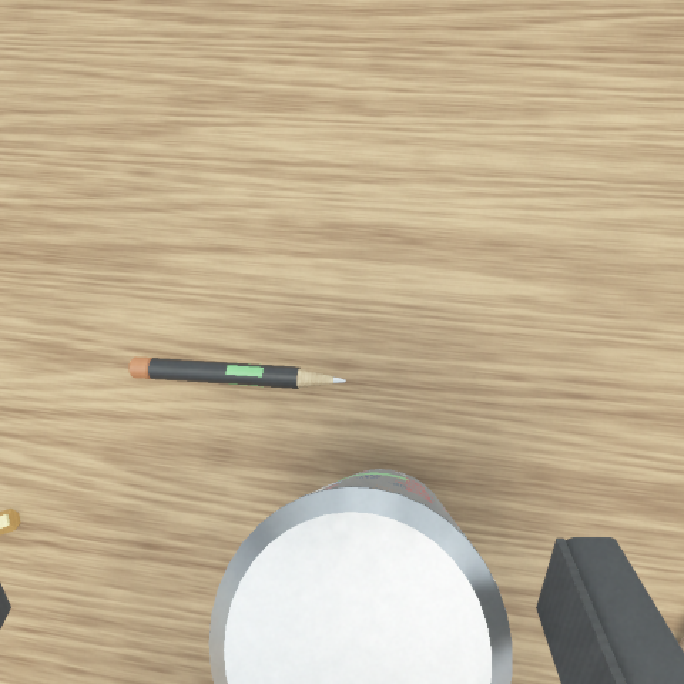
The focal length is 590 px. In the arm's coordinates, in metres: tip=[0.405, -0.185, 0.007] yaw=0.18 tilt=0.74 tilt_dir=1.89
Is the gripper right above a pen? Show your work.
Pen: pixel (227, 372)
Going straight down, the gripper lands at: (272, 572)
Error right in the image ≈ -0.047 m
Error up in the image ≈ 0.052 m
Image right, in the arm's axes = (cos(yaw), sin(yaw)) = (cos(0.18), sin(0.18)) = (0.984, 0.179)
Image up, in the arm's axes = (-sin(yaw), cos(yaw)) = (-0.179, 0.984)
Move = error right * image right + error up * image up = -0.047 * (0.984, 0.179) + 0.052 * (-0.179, 0.984) = (-0.056, 0.043) m
New position = tip + move = (0.405, -0.185) + (-0.056, 0.043) = (0.349, -0.142) m
Length of the move = sqrt((-0.056)^2 + 0.043^2) = 0.071 m
Lined up (within 0.02 m)? 0.071 >= 0.02, so no
